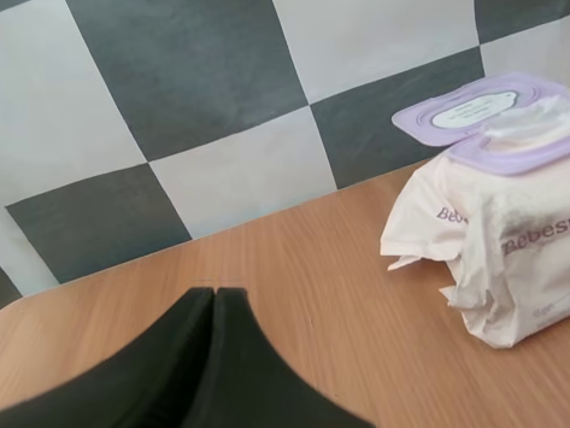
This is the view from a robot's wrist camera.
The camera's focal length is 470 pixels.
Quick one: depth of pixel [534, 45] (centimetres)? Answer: That's 40 centimetres.
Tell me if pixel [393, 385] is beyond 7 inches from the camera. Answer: Yes
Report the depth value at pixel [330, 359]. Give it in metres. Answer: 0.30 metres from the camera.
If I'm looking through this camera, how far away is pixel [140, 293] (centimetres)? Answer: Maybe 43 centimetres.
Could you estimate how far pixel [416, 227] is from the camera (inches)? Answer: Roughly 13 inches.
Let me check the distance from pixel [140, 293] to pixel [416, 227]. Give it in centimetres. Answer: They're about 26 centimetres apart.
